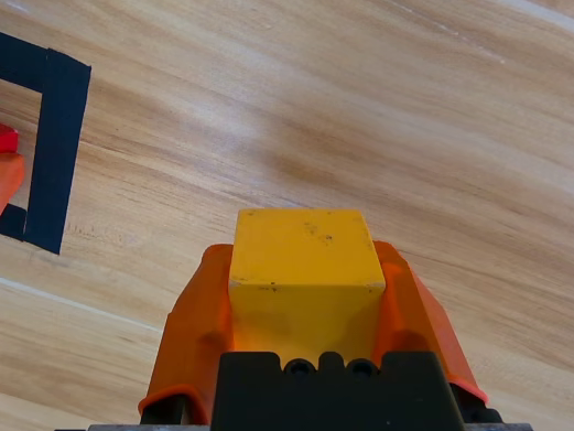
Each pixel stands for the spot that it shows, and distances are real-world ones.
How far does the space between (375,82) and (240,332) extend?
4.91 inches

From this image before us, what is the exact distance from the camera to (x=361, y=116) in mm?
197

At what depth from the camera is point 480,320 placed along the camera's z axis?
9.32 inches

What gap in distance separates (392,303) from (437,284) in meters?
0.131

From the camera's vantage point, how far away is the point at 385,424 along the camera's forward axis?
68 millimetres

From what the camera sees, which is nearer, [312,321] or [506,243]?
[312,321]

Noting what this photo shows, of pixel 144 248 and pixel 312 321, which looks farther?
pixel 144 248

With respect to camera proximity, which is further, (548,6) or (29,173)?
(29,173)

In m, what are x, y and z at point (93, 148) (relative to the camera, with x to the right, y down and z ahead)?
(-0.093, -0.032, 0.207)

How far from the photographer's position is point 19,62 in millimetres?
193

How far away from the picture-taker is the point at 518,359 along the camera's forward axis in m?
0.247

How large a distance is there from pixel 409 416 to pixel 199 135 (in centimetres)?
16.3

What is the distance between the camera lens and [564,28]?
179 mm

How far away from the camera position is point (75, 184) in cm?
21.5

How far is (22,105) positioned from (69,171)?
3.6 cm

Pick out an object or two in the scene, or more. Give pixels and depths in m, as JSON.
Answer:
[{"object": "small plain yellow cube", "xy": [306, 264], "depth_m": 0.121}]

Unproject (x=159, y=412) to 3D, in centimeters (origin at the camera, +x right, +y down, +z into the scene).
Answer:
(-2.6, 4.0, 8.5)

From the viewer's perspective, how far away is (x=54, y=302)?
24.4cm
